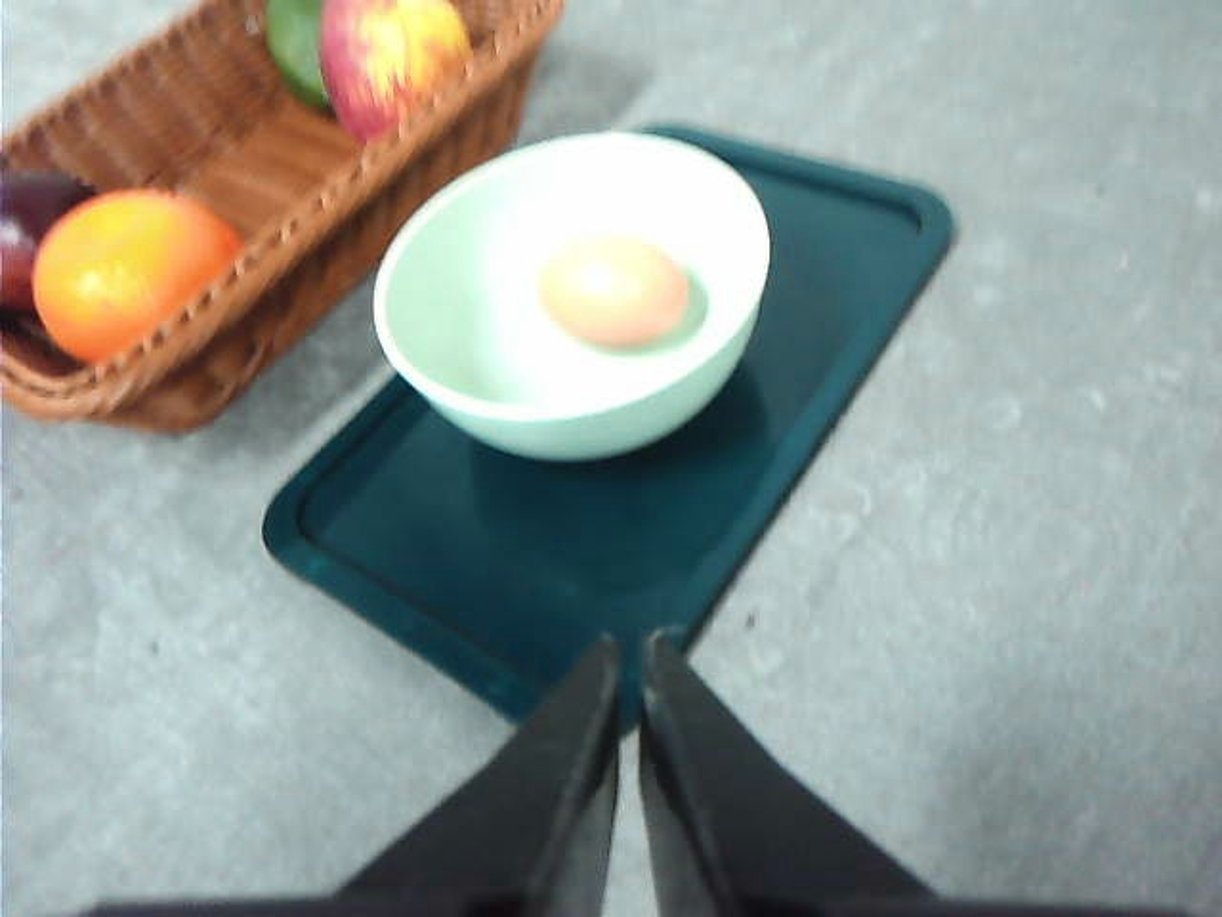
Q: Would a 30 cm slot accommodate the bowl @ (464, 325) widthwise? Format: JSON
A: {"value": true}
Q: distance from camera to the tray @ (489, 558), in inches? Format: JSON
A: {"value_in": 11.8}
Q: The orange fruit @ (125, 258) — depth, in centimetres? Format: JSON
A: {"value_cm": 31.8}
